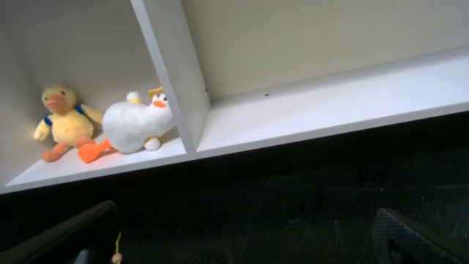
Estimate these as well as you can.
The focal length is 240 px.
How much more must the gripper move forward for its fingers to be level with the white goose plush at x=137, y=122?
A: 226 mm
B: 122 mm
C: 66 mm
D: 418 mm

A: 226 mm

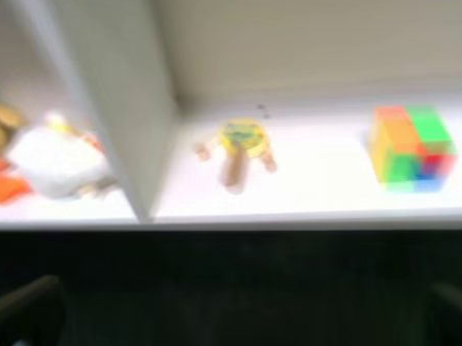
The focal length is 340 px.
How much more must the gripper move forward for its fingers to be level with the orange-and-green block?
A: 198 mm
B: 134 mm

A: 198 mm

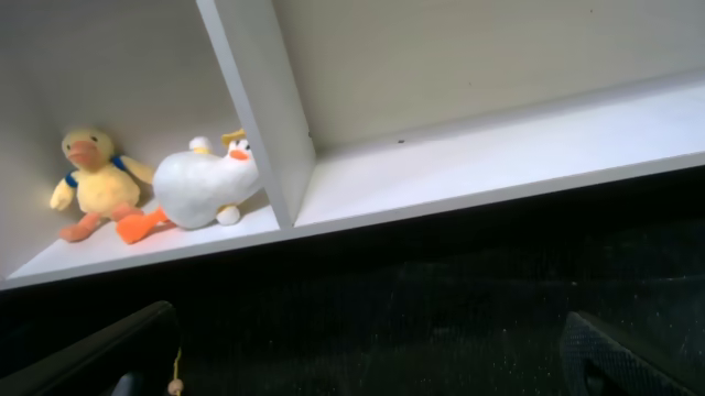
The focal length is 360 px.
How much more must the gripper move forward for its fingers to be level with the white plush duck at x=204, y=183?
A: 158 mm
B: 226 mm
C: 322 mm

B: 226 mm

